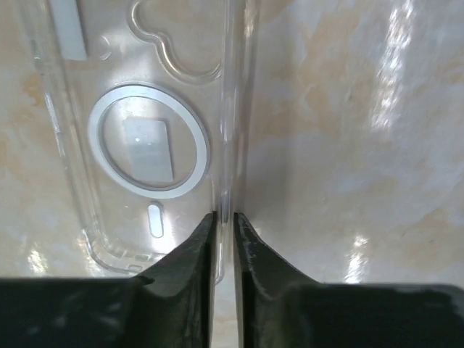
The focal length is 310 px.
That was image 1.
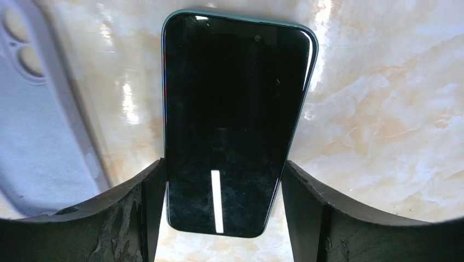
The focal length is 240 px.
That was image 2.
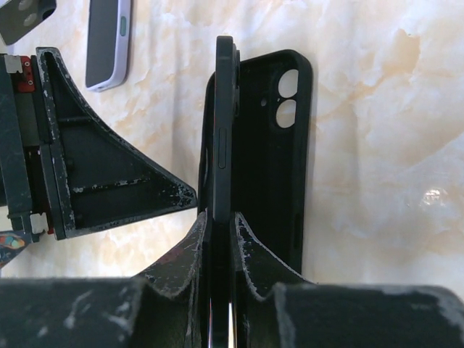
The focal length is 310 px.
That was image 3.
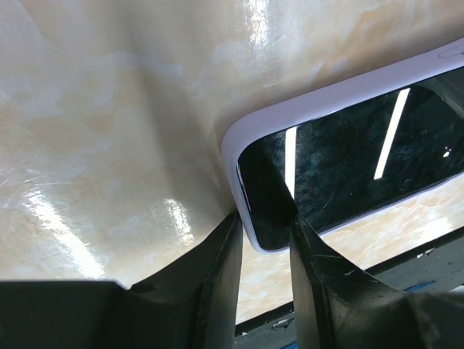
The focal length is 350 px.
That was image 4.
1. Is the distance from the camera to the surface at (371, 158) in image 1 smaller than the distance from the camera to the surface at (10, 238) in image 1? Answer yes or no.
Yes
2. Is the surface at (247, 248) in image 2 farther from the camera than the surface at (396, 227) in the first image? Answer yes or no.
Yes
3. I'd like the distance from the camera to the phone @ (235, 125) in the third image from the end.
12.7 cm
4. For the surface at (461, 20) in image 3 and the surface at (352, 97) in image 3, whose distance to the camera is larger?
The surface at (352, 97) in image 3
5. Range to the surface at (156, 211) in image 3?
19.4 cm
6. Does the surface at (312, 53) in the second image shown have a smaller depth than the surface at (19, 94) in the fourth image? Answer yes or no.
No
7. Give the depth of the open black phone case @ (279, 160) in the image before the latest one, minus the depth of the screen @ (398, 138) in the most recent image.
4.7 cm
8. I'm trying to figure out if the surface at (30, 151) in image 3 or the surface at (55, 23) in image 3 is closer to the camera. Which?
The surface at (30, 151) in image 3
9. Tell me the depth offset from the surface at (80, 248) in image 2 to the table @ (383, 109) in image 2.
7.5 cm
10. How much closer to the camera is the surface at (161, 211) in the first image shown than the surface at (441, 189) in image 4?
4.2 cm
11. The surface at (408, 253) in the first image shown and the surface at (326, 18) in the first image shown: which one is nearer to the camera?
The surface at (326, 18) in the first image shown
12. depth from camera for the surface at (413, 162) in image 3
13.7 cm
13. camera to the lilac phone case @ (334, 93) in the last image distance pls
11.2 cm
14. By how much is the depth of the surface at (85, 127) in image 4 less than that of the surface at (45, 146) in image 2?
5.6 cm
